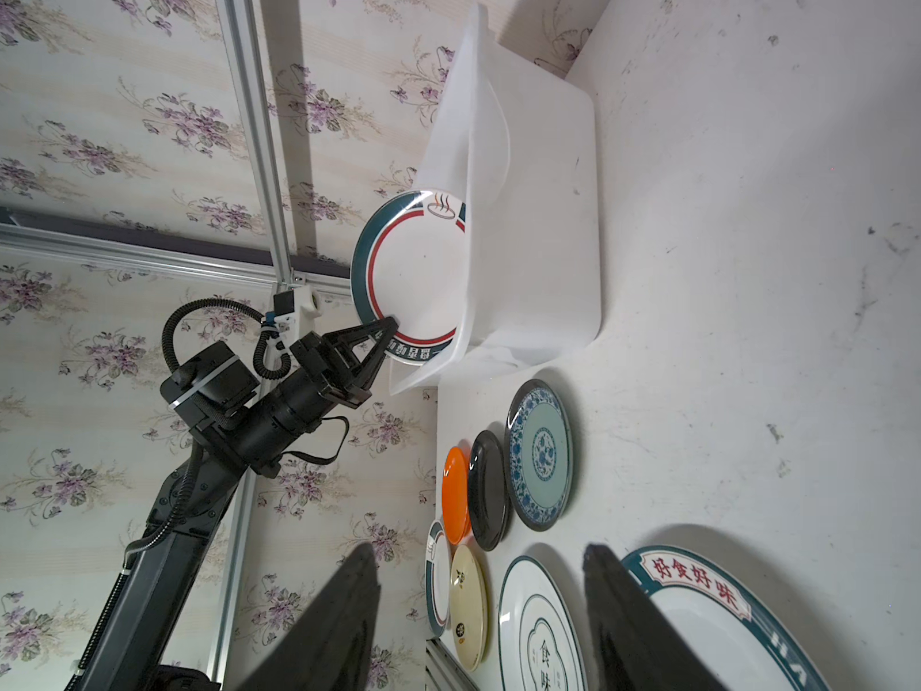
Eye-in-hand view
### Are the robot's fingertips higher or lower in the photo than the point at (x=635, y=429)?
lower

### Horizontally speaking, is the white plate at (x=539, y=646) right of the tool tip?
yes

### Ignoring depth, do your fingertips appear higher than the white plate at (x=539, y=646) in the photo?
yes

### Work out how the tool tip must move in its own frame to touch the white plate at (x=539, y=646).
right 7.0 centimetres; down 36.5 centimetres; forward 17.3 centimetres

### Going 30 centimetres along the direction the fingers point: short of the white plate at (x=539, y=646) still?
no

